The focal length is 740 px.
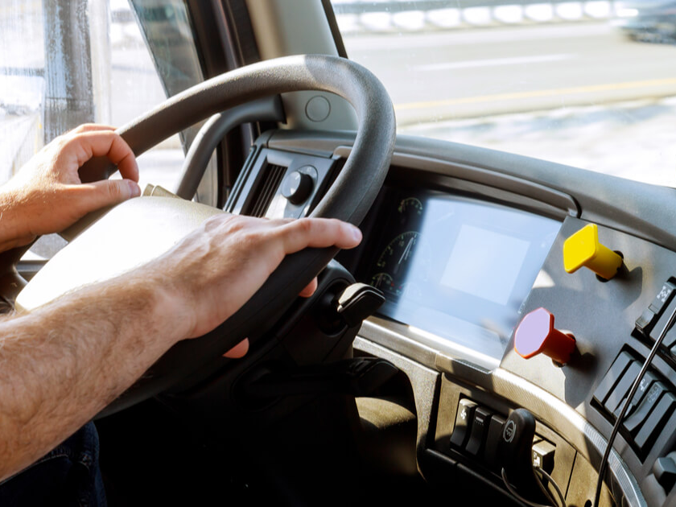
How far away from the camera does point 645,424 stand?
2.61ft

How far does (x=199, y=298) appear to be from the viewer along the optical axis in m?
0.65

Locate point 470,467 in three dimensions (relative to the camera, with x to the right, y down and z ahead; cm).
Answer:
(19, 31, 108)

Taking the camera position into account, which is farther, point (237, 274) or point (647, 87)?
point (647, 87)

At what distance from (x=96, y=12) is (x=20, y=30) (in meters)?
0.18

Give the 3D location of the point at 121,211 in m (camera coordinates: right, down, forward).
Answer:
(-0.26, -0.05, 0.91)

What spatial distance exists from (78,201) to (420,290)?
0.62m

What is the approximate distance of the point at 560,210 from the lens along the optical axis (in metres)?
1.11

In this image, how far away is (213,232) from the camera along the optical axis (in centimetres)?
71

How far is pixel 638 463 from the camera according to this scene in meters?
0.79

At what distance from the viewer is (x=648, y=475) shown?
765mm

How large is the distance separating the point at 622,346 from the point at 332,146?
767mm

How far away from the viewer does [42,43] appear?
1.54 m

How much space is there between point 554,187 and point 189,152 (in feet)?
2.62

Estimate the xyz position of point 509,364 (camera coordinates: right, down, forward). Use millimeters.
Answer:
(244, 157, 1052)

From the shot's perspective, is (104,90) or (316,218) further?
(104,90)

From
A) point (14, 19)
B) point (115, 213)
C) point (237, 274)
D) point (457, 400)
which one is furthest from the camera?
point (14, 19)

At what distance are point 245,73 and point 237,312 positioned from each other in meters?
0.46

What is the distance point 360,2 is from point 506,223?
30.2 inches

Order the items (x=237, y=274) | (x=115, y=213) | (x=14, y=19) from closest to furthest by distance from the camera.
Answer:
(x=237, y=274) < (x=115, y=213) < (x=14, y=19)

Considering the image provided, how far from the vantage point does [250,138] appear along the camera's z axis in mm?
1789

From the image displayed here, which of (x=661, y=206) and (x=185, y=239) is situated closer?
(x=185, y=239)

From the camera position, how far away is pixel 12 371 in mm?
549
